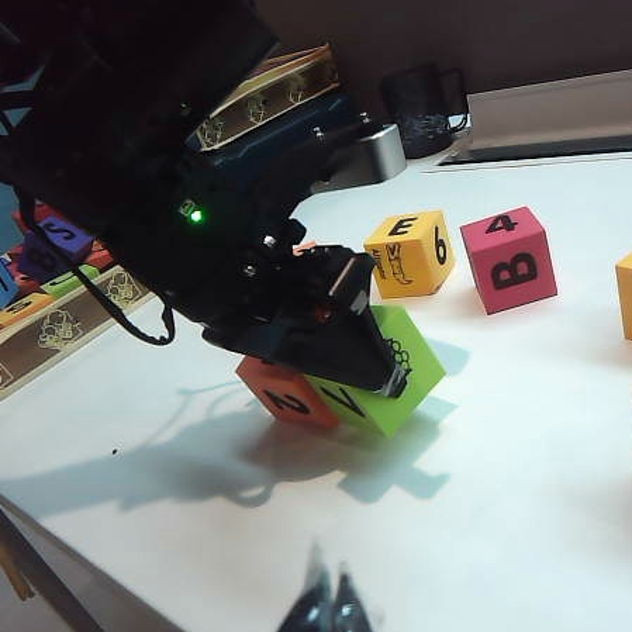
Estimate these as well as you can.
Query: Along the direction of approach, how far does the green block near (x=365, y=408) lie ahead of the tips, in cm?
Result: 20.1 centimeters
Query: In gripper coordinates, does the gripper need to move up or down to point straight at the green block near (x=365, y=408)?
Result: down
